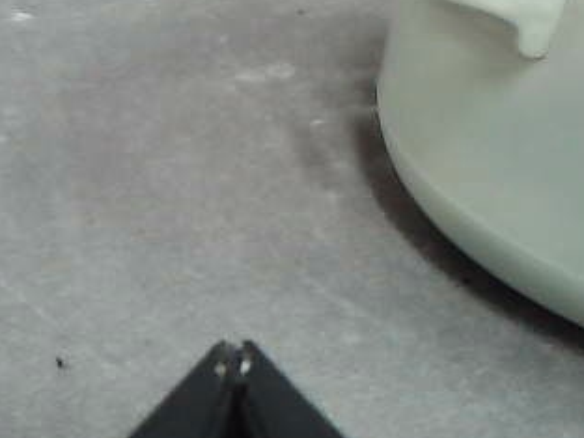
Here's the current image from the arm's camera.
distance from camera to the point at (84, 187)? The distance from the camera to the point at (84, 187) is 33.8 centimeters.
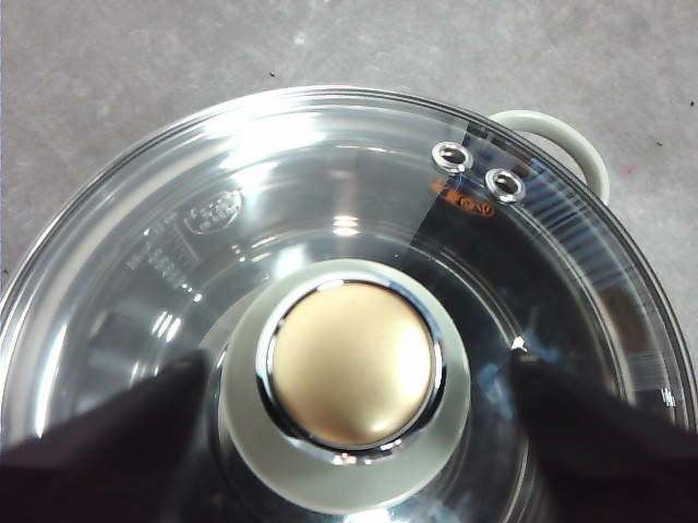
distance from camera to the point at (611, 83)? The distance from the camera to the point at (611, 83) is 39.6 centimeters.
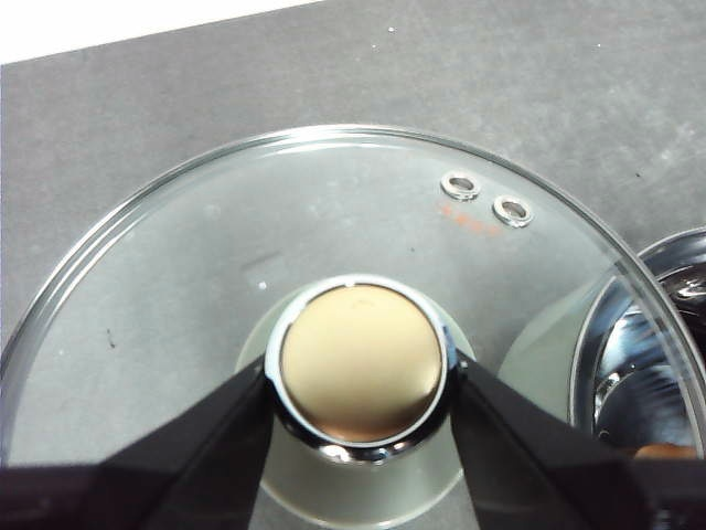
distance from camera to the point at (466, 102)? The distance from the camera to the point at (466, 102) is 48.3 centimeters.
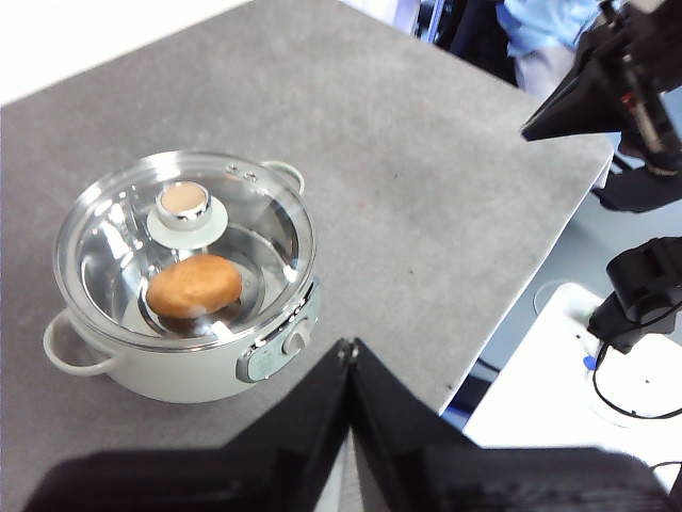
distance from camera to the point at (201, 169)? The distance from the camera to the point at (201, 169) is 52.1 centimeters.
